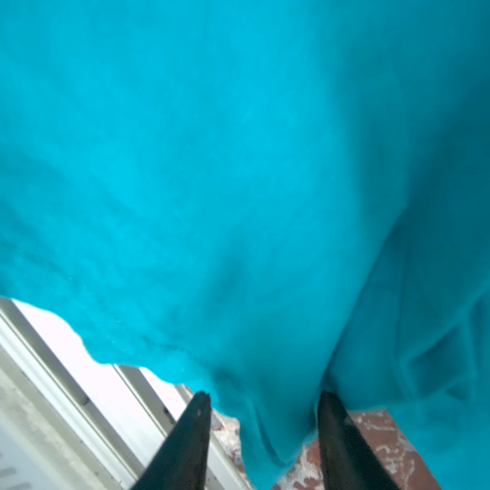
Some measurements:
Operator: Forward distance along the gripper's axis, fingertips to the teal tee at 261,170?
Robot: 0.5 inches
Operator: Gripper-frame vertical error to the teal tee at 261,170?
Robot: 2.8 inches up
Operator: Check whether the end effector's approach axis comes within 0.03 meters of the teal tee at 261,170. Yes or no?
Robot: no
